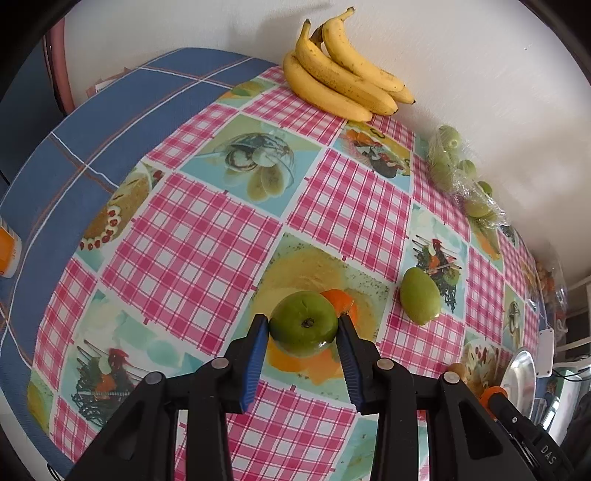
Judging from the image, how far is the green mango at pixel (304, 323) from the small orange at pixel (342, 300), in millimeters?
62 millimeters.
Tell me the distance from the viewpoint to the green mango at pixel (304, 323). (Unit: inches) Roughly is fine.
4 inches.
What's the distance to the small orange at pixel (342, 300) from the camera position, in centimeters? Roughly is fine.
16 centimeters.
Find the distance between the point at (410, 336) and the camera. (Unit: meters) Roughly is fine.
0.19 meters.
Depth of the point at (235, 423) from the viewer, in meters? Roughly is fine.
0.13 meters.
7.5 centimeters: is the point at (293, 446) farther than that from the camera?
Yes.
